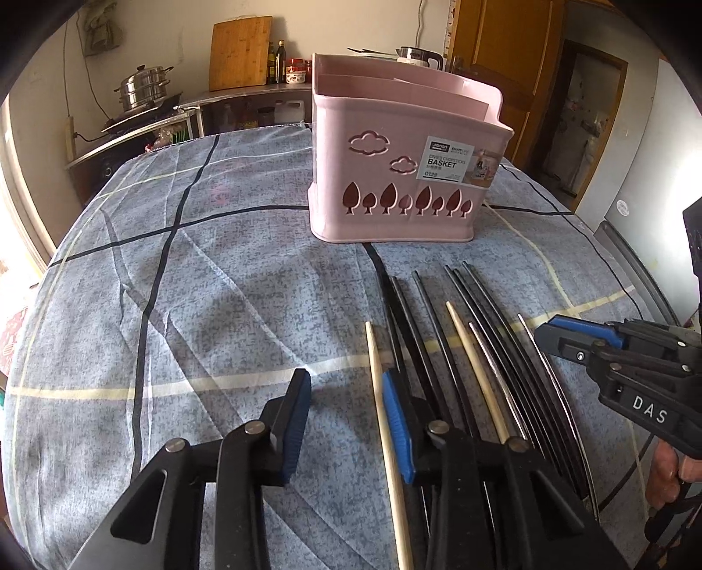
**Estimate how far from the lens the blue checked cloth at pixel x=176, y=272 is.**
6.7 in

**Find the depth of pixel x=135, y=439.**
3.9 in

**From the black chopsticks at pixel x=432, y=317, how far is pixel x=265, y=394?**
4.2 in

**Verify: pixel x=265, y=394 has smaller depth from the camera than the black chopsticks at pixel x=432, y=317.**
yep

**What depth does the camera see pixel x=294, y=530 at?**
3.4 in

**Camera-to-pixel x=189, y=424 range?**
4.3 in

